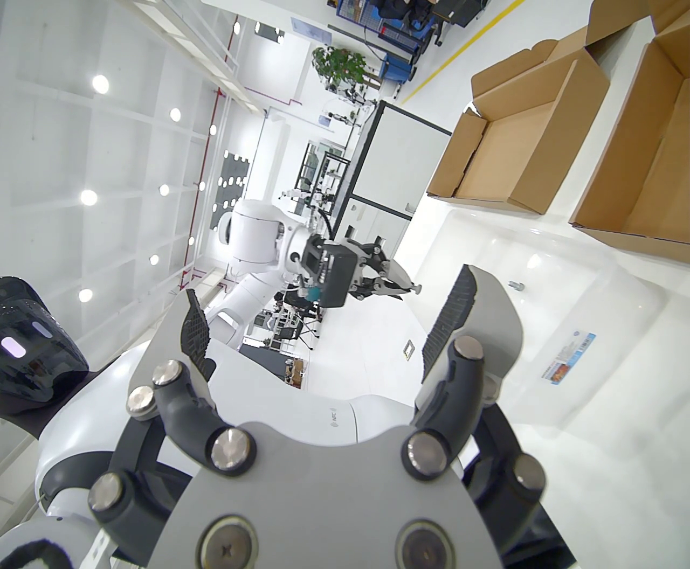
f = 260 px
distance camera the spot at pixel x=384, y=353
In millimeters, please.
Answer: Looks like 2375mm.
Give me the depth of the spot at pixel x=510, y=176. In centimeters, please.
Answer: Maybe 47.1cm.
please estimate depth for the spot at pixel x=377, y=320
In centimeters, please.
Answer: The spot at pixel x=377, y=320 sits about 275.2cm away.
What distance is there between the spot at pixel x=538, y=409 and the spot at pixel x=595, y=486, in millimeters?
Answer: roughly 83mm
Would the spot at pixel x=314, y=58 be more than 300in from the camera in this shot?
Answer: No.
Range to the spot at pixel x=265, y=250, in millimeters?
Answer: The depth is 388mm.
